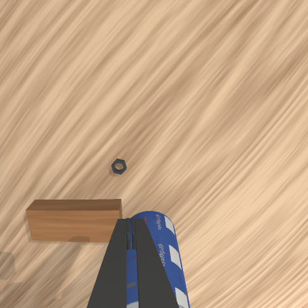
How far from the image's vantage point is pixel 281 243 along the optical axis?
0.958 feet

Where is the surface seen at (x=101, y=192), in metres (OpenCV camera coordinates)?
(-0.052, 0.039, 0.267)

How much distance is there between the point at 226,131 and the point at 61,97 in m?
0.160

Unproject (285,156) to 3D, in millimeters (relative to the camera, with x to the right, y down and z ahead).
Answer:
(139, 2, 266)

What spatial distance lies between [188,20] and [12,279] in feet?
1.188

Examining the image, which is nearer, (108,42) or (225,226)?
(108,42)

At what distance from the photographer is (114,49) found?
0.234 metres

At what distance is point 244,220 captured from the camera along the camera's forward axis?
28.1 centimetres

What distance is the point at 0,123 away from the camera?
0.805 ft

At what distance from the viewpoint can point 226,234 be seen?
0.284m

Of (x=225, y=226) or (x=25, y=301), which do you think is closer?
(x=225, y=226)

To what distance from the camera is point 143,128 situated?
0.831 ft

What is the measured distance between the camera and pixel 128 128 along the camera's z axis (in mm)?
253

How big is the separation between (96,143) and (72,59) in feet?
0.271

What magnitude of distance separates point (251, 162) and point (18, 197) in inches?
9.66

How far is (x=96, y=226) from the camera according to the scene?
0.246 m
